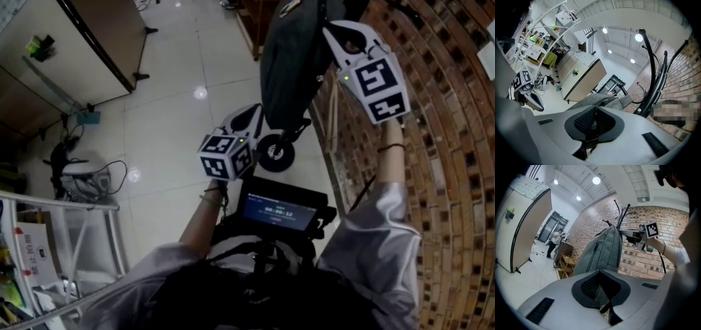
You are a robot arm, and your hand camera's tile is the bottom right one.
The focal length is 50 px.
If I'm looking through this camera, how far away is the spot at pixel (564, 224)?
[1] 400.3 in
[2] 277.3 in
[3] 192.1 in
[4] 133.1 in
4
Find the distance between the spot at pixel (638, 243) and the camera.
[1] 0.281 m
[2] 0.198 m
2
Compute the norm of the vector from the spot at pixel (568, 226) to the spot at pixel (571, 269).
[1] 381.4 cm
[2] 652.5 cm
1
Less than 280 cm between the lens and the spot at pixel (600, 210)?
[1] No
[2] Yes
2
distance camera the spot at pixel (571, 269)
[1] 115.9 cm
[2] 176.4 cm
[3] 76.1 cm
1
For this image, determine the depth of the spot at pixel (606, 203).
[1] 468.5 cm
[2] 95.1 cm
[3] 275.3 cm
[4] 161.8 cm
4
